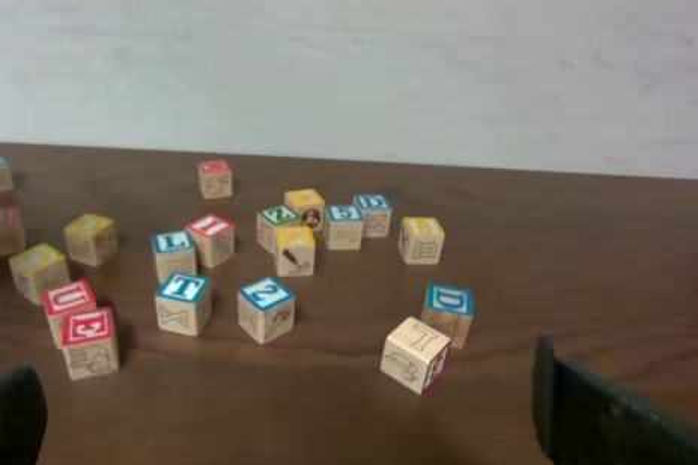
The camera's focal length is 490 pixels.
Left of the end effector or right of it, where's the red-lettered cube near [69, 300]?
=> left
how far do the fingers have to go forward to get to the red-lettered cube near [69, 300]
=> 20.5cm
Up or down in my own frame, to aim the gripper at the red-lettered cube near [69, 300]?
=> down
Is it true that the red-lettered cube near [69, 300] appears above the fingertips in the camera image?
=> yes
